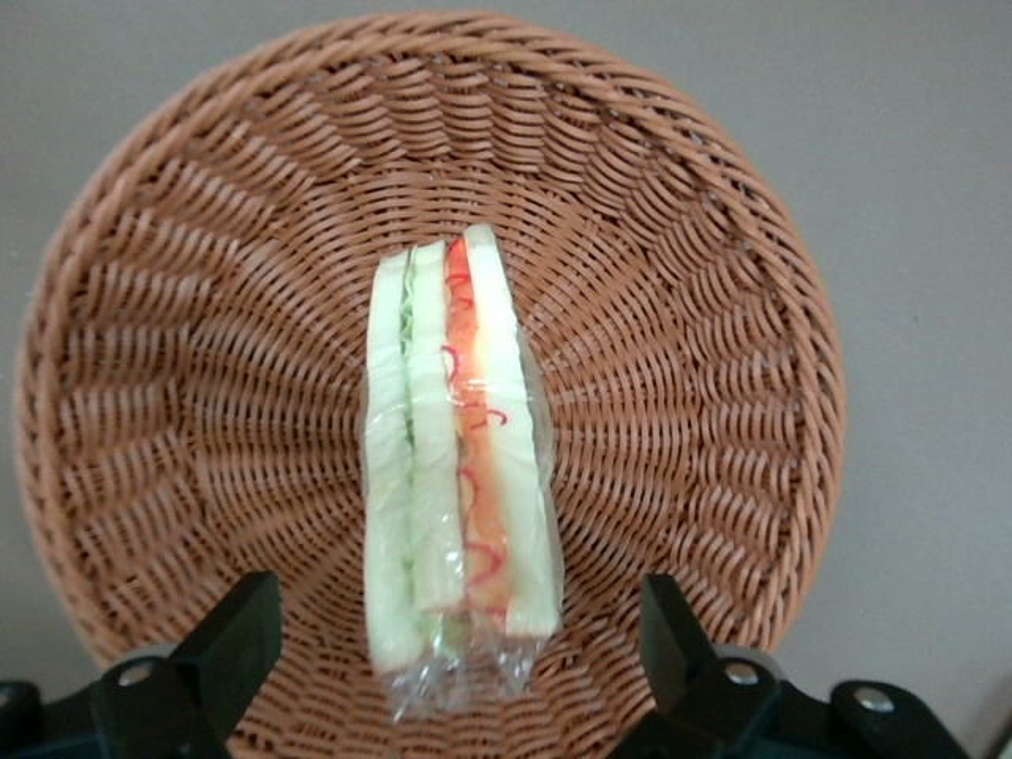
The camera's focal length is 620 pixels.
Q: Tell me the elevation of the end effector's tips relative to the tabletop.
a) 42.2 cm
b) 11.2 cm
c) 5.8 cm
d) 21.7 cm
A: b
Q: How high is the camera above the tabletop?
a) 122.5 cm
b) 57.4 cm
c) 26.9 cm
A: c
